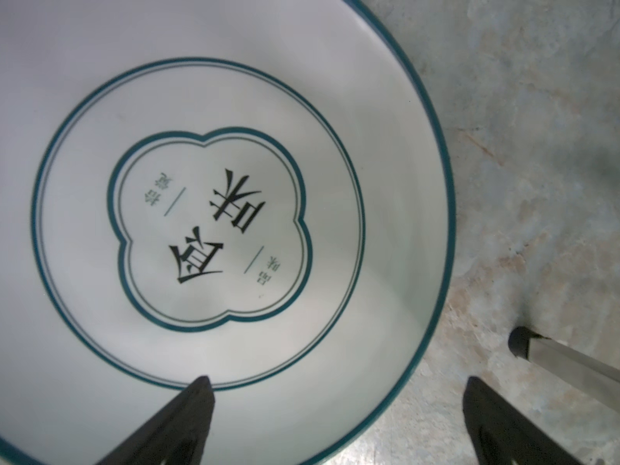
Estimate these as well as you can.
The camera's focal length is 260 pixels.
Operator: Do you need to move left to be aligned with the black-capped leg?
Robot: No
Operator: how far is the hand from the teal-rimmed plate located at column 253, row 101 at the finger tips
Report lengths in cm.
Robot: 11.7
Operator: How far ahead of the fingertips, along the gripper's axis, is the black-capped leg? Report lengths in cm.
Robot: 4.2
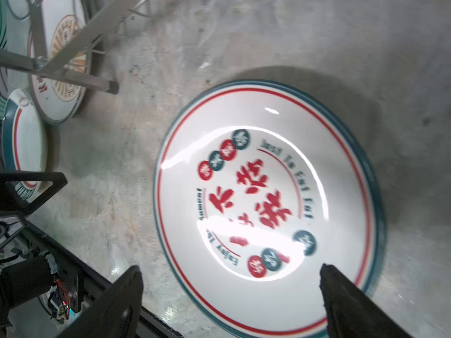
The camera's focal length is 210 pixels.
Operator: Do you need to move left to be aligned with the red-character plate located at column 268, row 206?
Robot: No
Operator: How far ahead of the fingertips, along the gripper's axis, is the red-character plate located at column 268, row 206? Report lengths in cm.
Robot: 8.3
